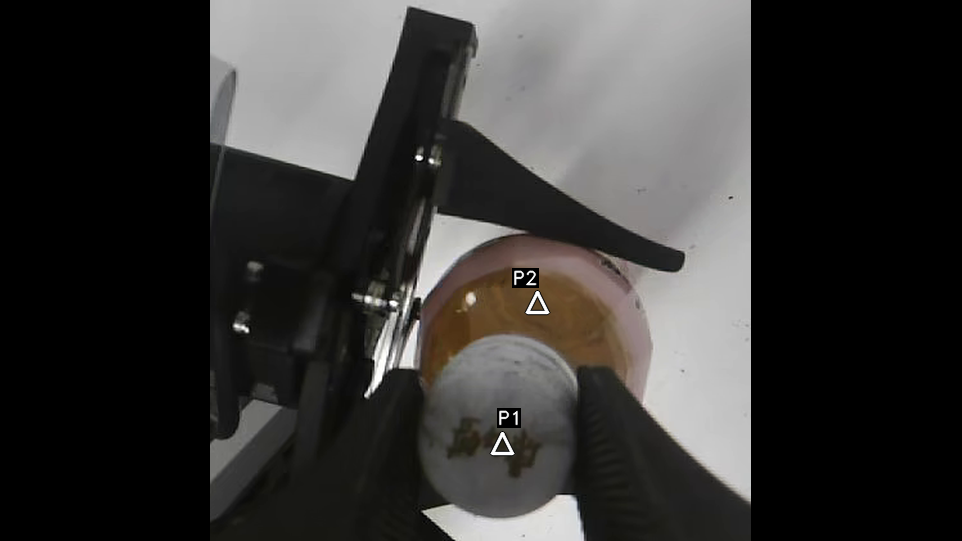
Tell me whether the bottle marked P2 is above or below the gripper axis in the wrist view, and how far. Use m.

Up: 0.011 meters

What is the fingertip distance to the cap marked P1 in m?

~0.017 meters

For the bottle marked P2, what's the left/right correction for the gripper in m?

Right: 0.009 meters

